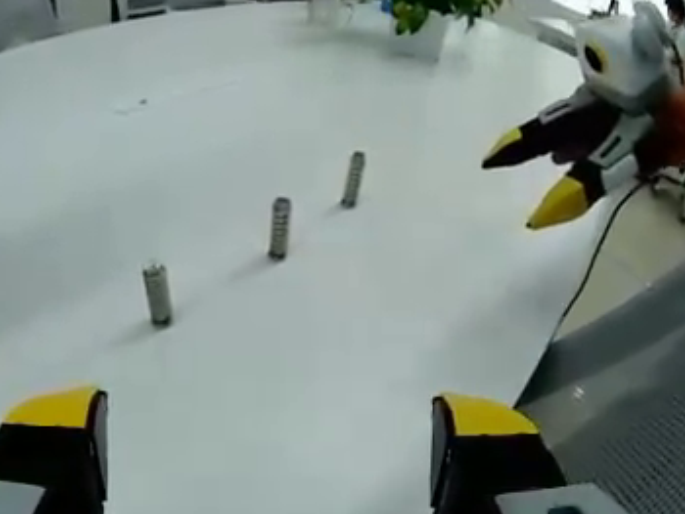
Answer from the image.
Between the spot at pixel (149, 106) and the spot at pixel (157, 30), the one closer to the camera is the spot at pixel (149, 106).
The distance between the lens and the spot at pixel (482, 360) is thirty centimetres.
The scene depth at the spot at pixel (110, 393) is twenty-three centimetres.
